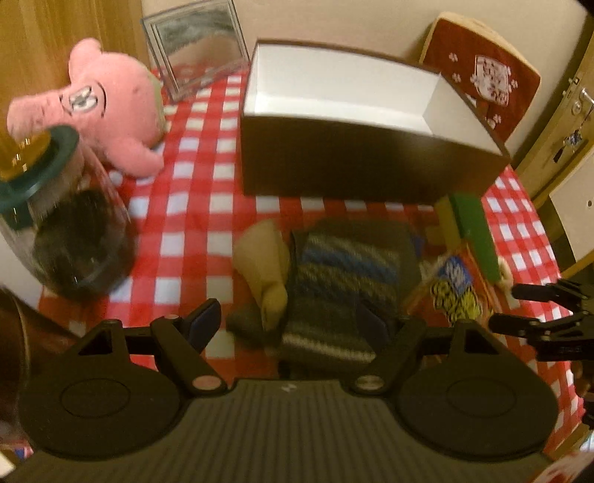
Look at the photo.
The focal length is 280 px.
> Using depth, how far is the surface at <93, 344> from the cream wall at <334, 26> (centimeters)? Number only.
68.8
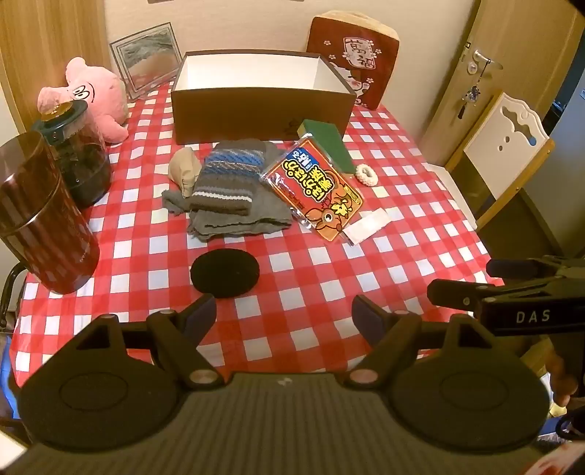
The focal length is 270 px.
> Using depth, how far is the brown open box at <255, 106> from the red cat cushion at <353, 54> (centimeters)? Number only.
34.0
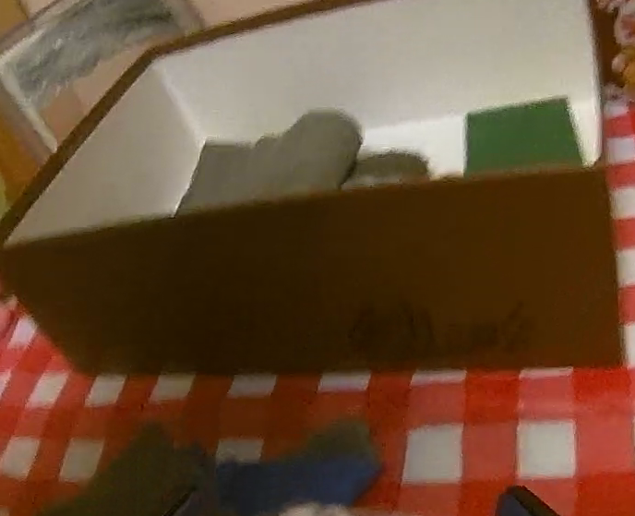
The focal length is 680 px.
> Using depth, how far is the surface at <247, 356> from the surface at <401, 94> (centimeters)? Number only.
24.6
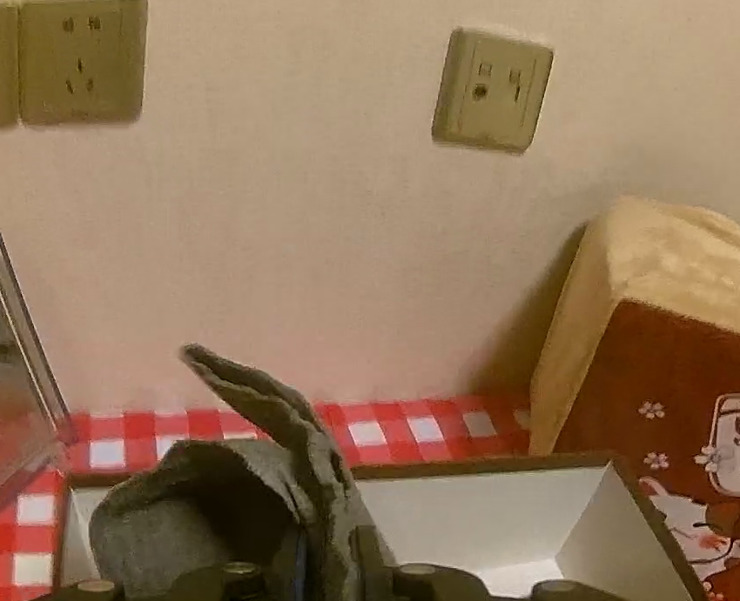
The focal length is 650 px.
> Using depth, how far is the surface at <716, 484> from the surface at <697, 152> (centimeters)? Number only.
32.2
